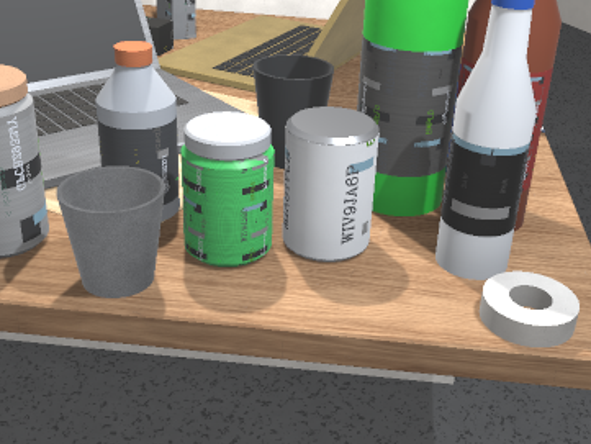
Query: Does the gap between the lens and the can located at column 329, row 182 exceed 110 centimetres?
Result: No.
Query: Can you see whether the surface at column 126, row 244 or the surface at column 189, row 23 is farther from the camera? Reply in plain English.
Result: Of the surface at column 126, row 244 and the surface at column 189, row 23, the more distant from the viewpoint is the surface at column 189, row 23.
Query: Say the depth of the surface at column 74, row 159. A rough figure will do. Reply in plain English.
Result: The depth of the surface at column 74, row 159 is 77 centimetres.
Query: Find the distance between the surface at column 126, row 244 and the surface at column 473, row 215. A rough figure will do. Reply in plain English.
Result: The actual distance between the surface at column 126, row 244 and the surface at column 473, row 215 is close to 26 centimetres.
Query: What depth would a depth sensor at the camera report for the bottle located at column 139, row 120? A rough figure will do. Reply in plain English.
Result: The distance between the camera and the bottle located at column 139, row 120 comes out to 64 centimetres.
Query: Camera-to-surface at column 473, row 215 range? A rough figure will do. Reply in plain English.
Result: Along the camera's viewing axis, the surface at column 473, row 215 is 60 centimetres out.
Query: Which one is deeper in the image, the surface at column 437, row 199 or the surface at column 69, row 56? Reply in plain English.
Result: Of the surface at column 69, row 56 and the surface at column 437, row 199, the one farther from the camera is the surface at column 69, row 56.
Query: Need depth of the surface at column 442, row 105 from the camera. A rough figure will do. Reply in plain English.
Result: The camera is separated from the surface at column 442, row 105 by 67 centimetres.
